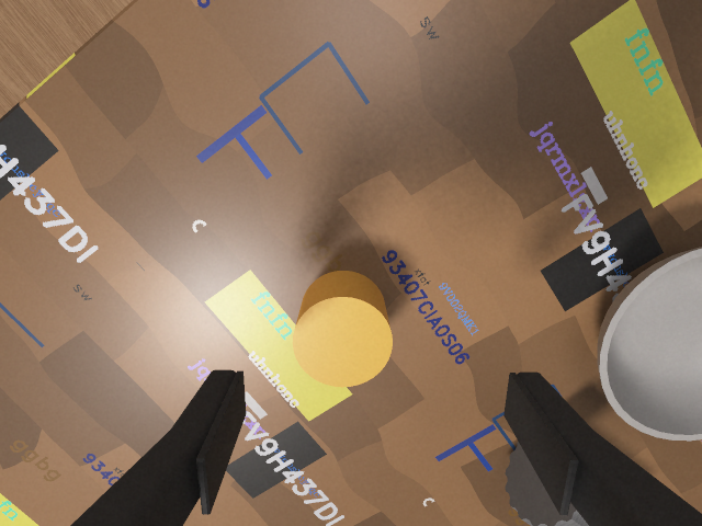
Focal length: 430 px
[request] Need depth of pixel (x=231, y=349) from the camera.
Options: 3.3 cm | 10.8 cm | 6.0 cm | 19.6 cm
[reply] 19.6 cm
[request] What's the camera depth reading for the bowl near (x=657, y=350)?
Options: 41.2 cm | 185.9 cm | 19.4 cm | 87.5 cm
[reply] 19.4 cm
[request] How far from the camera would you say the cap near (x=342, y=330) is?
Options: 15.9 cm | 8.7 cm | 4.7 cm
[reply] 15.9 cm
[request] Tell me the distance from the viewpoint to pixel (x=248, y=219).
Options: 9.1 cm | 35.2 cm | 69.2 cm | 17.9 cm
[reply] 17.9 cm
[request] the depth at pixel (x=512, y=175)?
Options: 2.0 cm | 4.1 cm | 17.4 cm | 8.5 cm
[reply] 17.4 cm
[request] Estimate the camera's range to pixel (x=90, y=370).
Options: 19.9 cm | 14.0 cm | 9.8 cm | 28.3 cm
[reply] 19.9 cm
